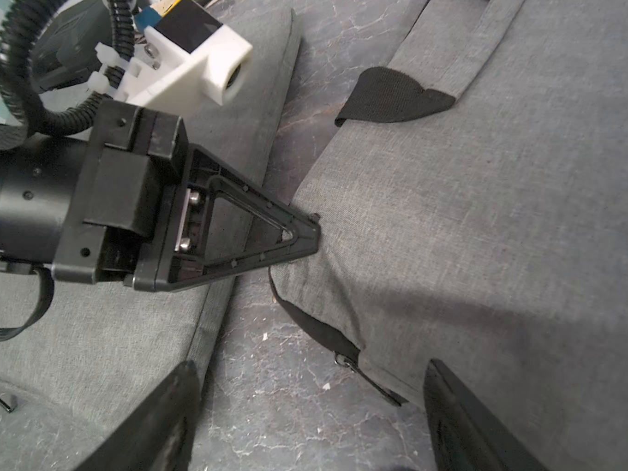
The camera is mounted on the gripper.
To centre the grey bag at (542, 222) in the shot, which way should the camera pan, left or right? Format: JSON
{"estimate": "right"}
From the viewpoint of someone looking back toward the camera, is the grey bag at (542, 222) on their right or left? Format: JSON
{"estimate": "left"}
